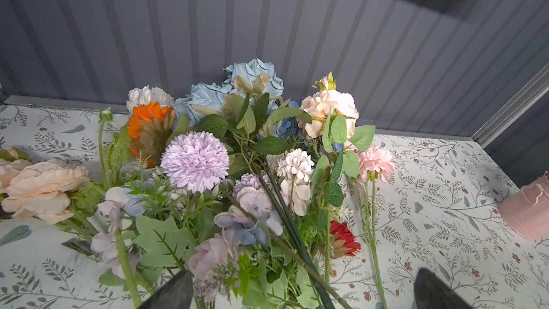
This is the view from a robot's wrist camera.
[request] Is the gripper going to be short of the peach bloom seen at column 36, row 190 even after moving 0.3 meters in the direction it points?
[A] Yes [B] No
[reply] [B] No
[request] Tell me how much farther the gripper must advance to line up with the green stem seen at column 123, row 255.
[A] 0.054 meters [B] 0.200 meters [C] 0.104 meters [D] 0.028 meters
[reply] [C] 0.104 meters
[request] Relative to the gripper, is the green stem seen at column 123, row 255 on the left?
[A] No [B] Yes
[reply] [B] Yes
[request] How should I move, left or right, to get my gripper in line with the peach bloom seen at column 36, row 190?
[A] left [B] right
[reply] [A] left
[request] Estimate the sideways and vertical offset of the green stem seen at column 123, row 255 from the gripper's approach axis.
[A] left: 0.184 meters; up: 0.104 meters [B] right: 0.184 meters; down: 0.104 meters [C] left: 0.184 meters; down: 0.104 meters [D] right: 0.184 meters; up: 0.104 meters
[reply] [C] left: 0.184 meters; down: 0.104 meters
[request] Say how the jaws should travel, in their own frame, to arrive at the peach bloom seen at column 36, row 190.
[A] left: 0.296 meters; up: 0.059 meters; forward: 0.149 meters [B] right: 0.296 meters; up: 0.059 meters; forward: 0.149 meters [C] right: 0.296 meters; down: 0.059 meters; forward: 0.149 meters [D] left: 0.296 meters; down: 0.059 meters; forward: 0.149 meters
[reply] [D] left: 0.296 meters; down: 0.059 meters; forward: 0.149 meters
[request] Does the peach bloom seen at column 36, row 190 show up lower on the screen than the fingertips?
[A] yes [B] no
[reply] [B] no
